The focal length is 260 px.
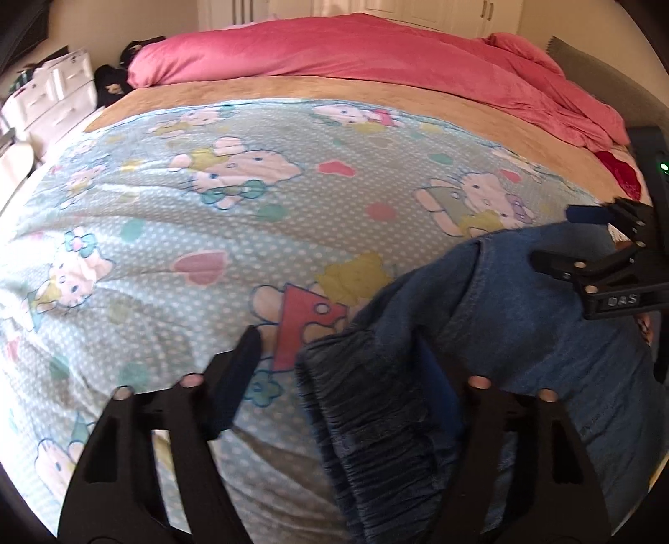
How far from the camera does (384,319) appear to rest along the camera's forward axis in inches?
4.30

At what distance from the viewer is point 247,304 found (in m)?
0.133

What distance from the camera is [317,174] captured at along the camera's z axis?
0.204 meters

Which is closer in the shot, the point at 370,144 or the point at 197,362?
the point at 197,362

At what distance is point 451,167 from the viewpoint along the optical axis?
0.762ft

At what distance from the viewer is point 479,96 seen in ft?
1.493

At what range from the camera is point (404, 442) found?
0.085m

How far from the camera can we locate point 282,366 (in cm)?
11.7

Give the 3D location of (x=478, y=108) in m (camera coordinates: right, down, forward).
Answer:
(0.316, -0.348, 0.420)

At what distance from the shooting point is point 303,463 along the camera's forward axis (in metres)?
0.089

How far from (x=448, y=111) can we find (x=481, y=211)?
27.7 centimetres

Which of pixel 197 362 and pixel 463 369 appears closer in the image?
pixel 463 369

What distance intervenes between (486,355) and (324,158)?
0.656 feet

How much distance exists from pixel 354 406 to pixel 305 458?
35 mm

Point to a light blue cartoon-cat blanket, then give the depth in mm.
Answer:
[176, 234], 155 mm

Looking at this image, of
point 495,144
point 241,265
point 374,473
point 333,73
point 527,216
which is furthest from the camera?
point 333,73

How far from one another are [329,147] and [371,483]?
10.16 inches

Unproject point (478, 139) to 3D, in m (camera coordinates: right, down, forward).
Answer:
(0.196, -0.172, 0.279)
